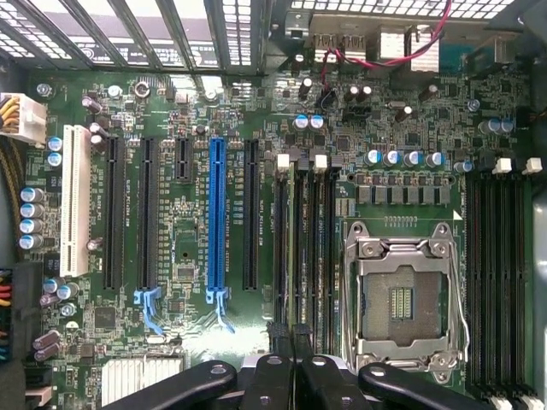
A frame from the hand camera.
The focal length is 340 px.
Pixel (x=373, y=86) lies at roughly 21.9 centimetres from the camera.
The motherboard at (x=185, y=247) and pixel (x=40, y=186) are 9.5 centimetres apart.
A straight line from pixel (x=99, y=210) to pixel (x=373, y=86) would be 19.0 centimetres long.
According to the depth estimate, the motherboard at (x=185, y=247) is 20.8 centimetres from the camera.
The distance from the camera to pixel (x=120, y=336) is 20.4 centimetres.
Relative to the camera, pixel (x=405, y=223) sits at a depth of 21.8 centimetres.
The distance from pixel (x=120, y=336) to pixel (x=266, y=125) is 15.9 centimetres.
